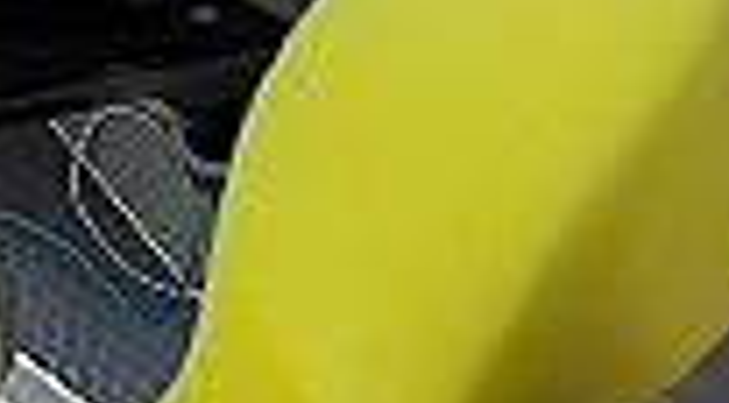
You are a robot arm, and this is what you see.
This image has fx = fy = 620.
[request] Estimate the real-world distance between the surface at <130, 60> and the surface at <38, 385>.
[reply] About 105.5 cm, straight-line.
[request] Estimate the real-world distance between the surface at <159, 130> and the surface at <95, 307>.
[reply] About 51.2 cm, straight-line.
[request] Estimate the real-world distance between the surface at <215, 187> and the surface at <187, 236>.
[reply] About 5.8 cm, straight-line.
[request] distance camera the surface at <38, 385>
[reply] About 108.9 cm from the camera.
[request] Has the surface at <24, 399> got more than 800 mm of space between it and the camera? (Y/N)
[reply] Y.
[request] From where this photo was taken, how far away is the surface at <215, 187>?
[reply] Somewhere near 53.9 cm.
